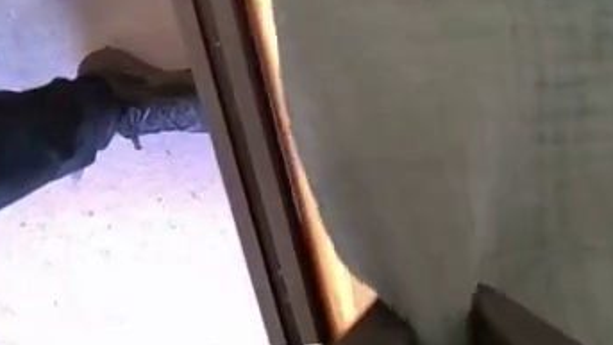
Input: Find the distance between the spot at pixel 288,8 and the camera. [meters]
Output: around 0.107 meters
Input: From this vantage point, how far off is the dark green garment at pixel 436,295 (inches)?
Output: around 3.4 inches
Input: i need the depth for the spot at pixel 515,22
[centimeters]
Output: around 11.4 centimeters
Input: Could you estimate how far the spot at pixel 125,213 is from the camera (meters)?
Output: around 1.076 meters
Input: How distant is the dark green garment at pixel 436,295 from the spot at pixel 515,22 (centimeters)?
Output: around 6.1 centimeters
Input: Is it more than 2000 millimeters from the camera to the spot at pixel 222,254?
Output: no
